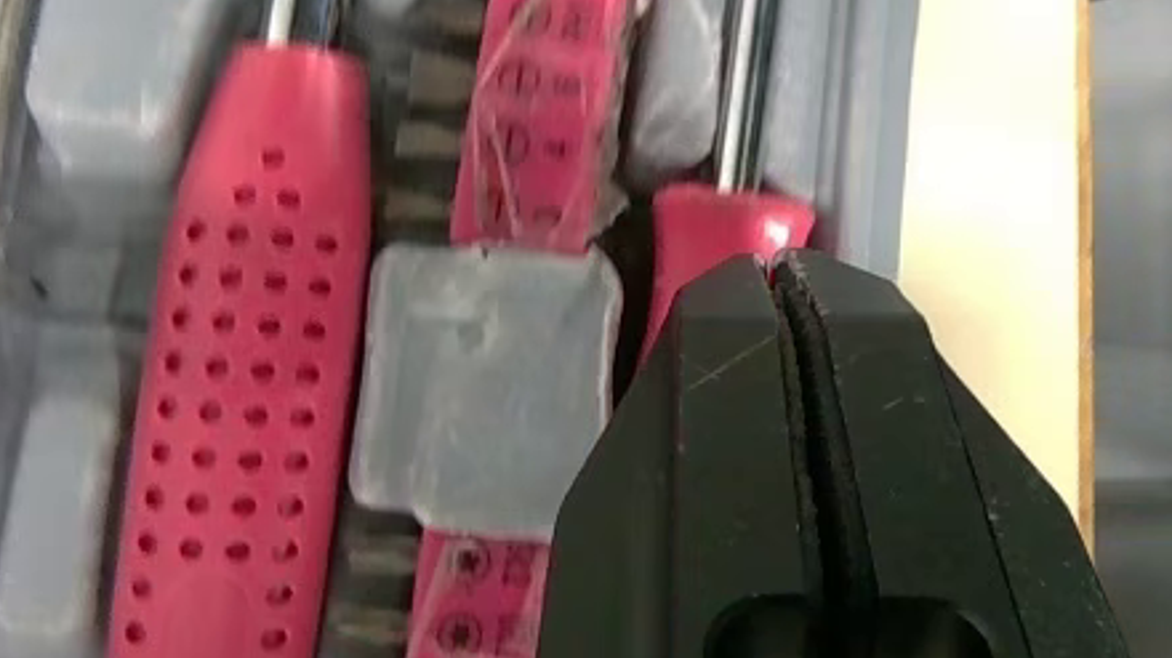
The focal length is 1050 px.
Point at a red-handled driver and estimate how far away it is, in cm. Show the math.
Position in the image: (262, 270)
Edge pixels: (171, 227), (369, 256)
Apparent size = √((369 − 171)² + (256 − 227)²) = 200 px
Actual size ≈ 2.0 cm
Distance = focal length × actual size / apparent size = 1050 × 2.0 / 200 = 10.5 cm
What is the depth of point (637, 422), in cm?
6.9
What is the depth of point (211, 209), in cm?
10.9
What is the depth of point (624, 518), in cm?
6.3
